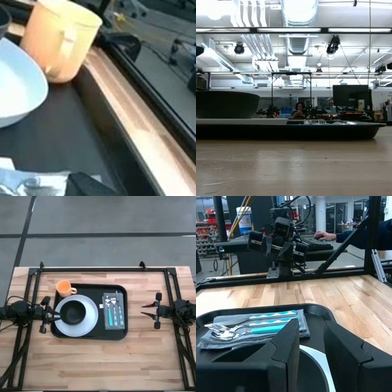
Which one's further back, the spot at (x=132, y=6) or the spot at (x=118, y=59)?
the spot at (x=132, y=6)
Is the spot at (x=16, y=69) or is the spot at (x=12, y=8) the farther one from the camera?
the spot at (x=12, y=8)
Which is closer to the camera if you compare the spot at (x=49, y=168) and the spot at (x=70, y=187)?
the spot at (x=70, y=187)
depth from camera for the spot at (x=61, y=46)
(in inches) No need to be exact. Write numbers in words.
twenty-one inches
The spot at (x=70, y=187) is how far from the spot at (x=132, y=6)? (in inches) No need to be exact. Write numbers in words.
one hundred ninety-four inches
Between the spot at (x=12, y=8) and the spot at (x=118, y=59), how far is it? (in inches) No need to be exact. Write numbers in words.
eight inches
